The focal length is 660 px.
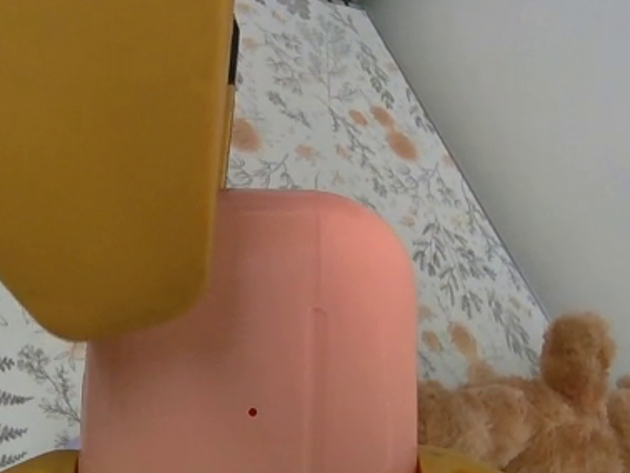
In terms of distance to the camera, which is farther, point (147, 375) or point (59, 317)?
point (147, 375)

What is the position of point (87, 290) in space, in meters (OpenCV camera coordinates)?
(-0.021, 0.005, 0.058)

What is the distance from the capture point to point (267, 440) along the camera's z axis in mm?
79

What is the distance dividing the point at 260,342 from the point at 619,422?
468 mm

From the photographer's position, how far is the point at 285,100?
633 mm

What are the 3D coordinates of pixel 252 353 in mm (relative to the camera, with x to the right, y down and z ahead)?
(-8, 15, 81)

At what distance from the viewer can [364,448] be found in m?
0.081

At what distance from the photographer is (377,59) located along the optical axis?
0.783 m

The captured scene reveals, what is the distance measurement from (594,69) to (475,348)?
0.315 meters

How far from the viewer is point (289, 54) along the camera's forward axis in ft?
2.247

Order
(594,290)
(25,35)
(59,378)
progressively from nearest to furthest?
(25,35) < (59,378) < (594,290)

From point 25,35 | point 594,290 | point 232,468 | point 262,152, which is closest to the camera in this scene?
point 25,35

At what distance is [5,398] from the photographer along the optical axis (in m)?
0.334

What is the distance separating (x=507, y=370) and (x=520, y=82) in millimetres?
332

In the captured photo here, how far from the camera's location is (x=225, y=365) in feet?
0.263

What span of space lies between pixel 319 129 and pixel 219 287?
566mm

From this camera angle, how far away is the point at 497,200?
2.504ft

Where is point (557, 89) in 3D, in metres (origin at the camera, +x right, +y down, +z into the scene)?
(0.249, -0.153, 0.713)

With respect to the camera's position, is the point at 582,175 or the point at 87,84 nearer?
the point at 87,84

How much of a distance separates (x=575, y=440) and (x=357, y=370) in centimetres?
40.3

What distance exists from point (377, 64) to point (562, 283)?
316 millimetres

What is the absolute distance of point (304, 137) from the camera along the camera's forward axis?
2.021 ft

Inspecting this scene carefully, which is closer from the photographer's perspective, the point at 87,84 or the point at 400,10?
the point at 87,84
